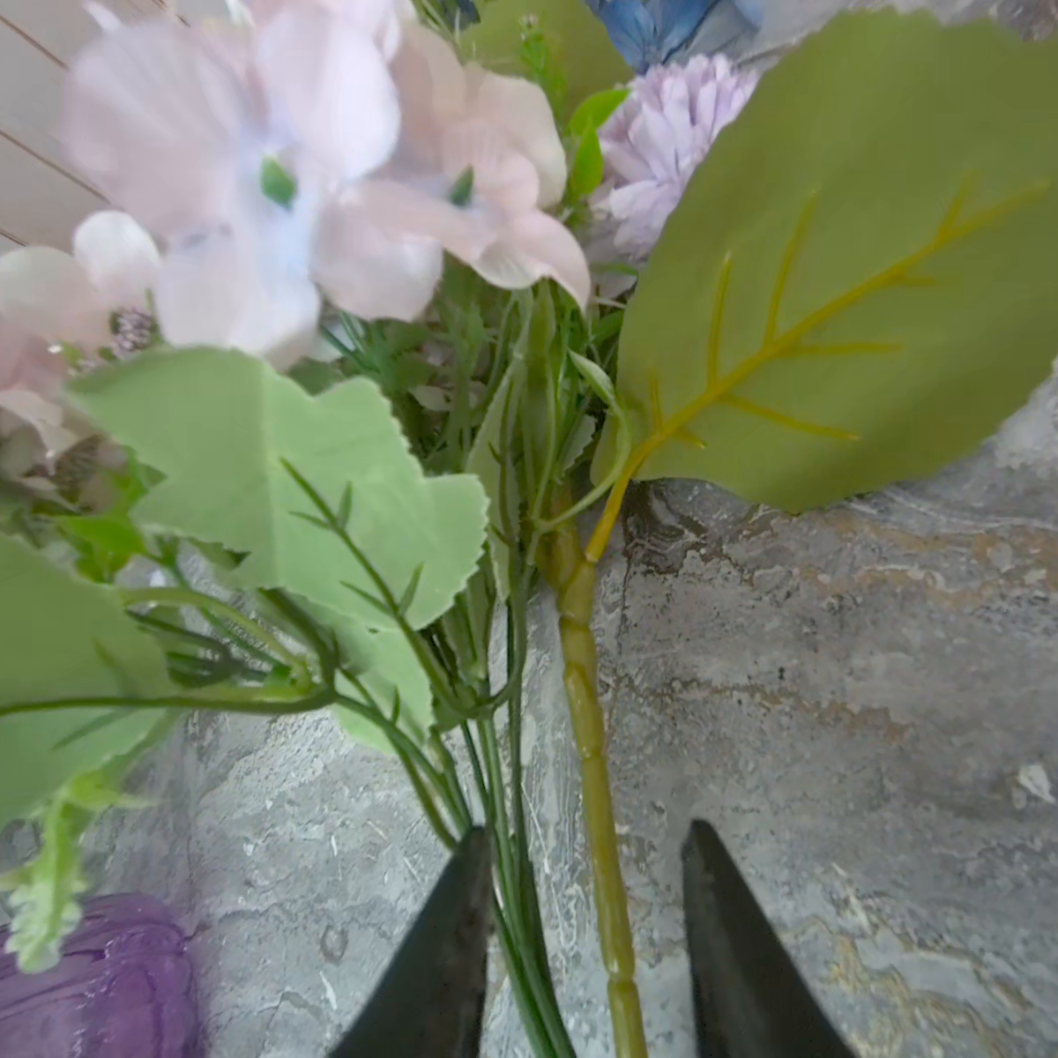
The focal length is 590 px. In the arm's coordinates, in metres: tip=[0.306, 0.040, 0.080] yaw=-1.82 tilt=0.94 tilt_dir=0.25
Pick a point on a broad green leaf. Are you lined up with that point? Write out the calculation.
Broad green leaf: pixel (10, 633)
Going straight down, the gripper lands at: (724, 808)
Error right in the image: about -0.051 m
Error up in the image: about 0.029 m
Image right, in the arm's axes = (cos(yaw), sin(yaw)) = (cos(-1.82), sin(-1.82)) = (-0.247, -0.969)
Image up, in the arm's axes = (-sin(yaw), cos(yaw)) = (0.969, -0.247)
Move = error right * image right + error up * image up = -0.051 * (-0.247, -0.969) + 0.029 * (0.969, -0.247) = (0.041, 0.042) m
Target = tip + move = (0.306, 0.040) + (0.041, 0.042) = (0.347, 0.082) m
Length of the move = sqrt(0.041^2 + 0.042^2) = 0.059 m
Lined up (within 0.02 m)? 0.059 >= 0.02, so no
